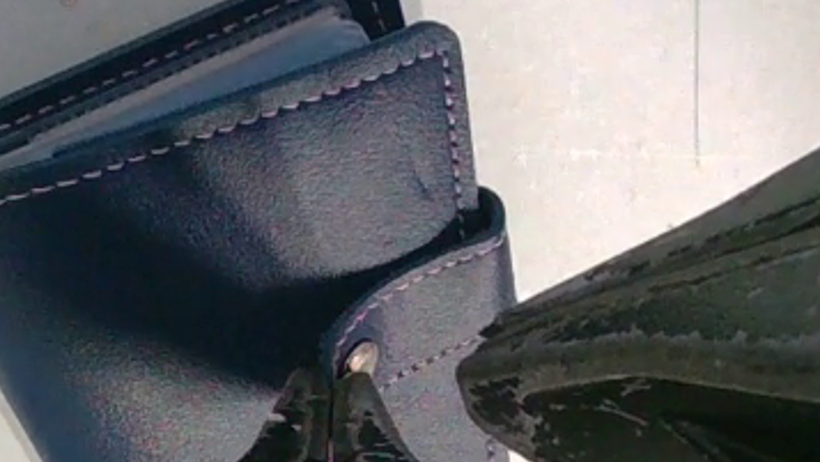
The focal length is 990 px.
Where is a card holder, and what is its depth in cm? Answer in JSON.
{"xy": [178, 242], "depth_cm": 13.4}
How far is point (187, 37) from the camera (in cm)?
13.5
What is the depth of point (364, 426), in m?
0.119
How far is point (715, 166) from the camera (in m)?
0.184
